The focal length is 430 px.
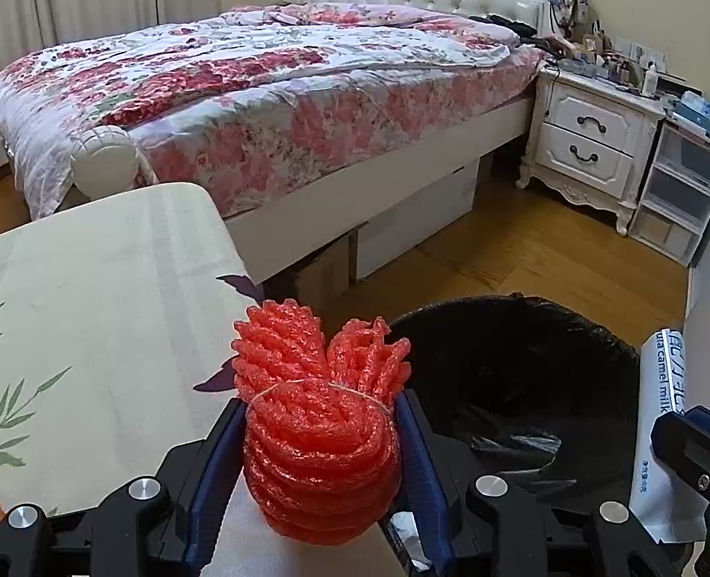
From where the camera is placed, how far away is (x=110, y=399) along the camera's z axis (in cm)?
16.5

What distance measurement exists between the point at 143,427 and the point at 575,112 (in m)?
1.747

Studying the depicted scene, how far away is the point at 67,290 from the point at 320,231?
2.325 ft

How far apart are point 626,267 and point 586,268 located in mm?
206

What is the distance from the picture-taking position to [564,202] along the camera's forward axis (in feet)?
5.519

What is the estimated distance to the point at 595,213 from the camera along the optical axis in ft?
5.365

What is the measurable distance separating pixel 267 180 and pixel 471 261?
0.812m

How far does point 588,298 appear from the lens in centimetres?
121.9

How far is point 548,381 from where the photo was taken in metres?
0.338

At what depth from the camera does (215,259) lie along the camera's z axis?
0.828 ft

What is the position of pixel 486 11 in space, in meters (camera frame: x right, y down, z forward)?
(0.675, -1.358, 1.704)

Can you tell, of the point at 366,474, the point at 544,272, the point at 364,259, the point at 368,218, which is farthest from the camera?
the point at 544,272

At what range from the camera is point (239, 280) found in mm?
238

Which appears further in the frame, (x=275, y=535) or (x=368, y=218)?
(x=368, y=218)

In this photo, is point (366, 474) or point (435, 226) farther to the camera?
point (435, 226)

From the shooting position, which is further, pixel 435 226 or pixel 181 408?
pixel 435 226

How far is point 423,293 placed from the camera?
1.202 m

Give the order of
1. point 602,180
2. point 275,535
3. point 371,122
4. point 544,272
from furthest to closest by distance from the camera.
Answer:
point 602,180 → point 544,272 → point 371,122 → point 275,535

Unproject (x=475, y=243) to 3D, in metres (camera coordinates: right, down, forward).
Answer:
(0.412, -0.155, 1.412)

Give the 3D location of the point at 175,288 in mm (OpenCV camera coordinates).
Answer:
(-101, -1, 227)

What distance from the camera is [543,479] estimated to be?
30.6cm

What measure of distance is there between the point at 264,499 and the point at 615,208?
1.817 metres

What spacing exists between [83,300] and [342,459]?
8.05 inches
